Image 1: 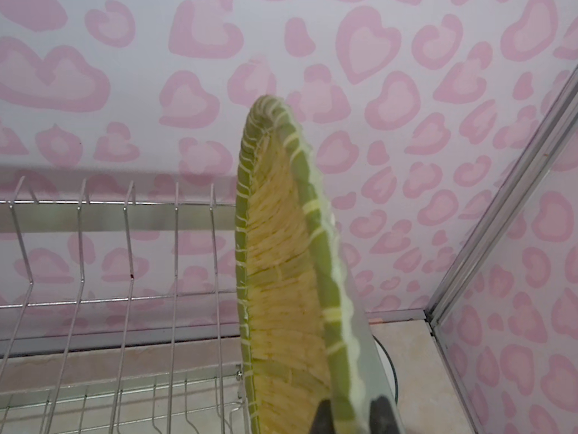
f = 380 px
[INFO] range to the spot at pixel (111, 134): 0.433 m.
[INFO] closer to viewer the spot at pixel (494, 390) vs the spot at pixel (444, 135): The spot at pixel (444, 135).
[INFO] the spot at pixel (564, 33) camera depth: 0.400 m.
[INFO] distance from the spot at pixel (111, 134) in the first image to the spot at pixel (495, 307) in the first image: 0.616 m.
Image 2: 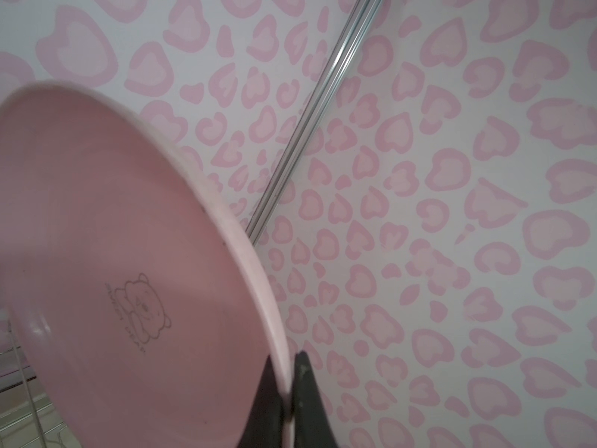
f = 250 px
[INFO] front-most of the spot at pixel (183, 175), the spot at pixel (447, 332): The spot at pixel (183, 175).
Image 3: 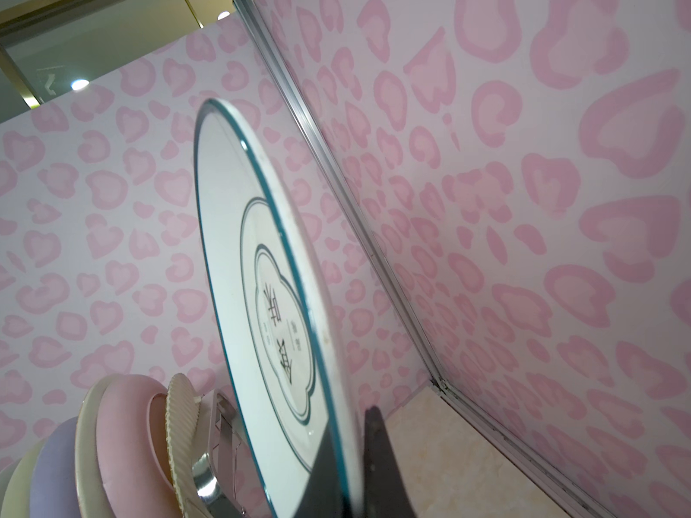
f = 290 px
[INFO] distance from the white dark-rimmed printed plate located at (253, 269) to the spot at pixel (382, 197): 0.441 m.
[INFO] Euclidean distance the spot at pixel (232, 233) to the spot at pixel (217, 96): 0.581 m.
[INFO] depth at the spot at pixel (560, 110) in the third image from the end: 0.452 m.
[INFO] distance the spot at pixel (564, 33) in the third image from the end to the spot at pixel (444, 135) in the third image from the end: 0.179 m.
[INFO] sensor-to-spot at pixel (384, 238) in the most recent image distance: 0.659 m.
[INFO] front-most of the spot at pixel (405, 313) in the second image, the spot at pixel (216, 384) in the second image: The spot at pixel (216, 384) in the second image.
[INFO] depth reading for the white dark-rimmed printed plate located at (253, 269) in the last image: 0.157 m.
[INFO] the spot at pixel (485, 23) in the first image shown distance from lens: 0.388 m.
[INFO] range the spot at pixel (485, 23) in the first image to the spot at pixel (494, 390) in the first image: 0.552 m.
